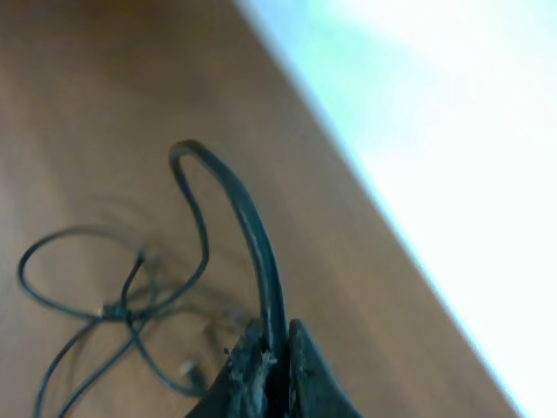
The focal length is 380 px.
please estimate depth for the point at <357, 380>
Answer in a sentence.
The range from the camera to the point at <357, 380> is 49.9 centimetres.

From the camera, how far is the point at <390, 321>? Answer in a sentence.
From the lens, the point at <390, 321> is about 54.9 centimetres away.

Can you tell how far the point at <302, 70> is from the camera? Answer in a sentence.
Relative to the camera, the point at <302, 70> sits at a depth of 65.9 centimetres.

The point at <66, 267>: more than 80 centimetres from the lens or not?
No.

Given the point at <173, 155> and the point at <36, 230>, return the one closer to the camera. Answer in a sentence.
Between the point at <173, 155> and the point at <36, 230>, the lens is nearest to the point at <36, 230>.

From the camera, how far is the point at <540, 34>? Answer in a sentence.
The point at <540, 34> lies at roughly 35.6 centimetres from the camera.

